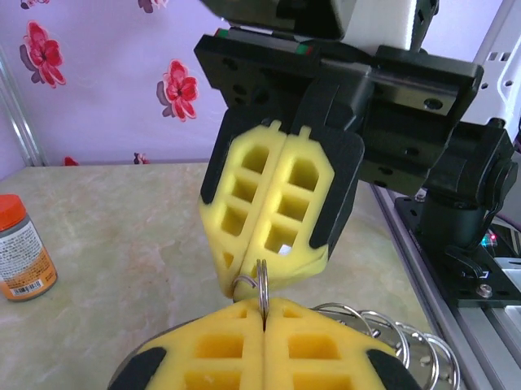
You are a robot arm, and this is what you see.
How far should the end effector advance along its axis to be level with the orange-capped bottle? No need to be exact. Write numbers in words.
eighteen centimetres
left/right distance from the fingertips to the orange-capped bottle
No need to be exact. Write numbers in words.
twenty-five centimetres to the left
